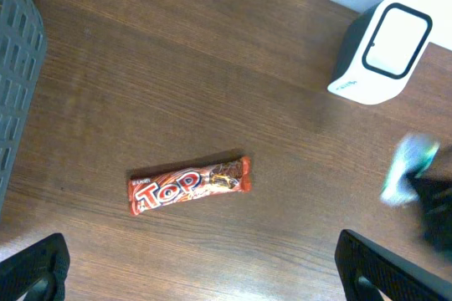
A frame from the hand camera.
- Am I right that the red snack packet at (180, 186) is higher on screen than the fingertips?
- Yes.
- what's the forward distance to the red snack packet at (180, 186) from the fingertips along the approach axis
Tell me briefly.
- Approx. 250 mm.
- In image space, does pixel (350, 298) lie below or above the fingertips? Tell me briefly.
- In the photo, pixel (350, 298) is below the fingertips.
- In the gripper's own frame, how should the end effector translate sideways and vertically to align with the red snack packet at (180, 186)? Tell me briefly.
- You'd move 34 mm to the left and 140 mm down.
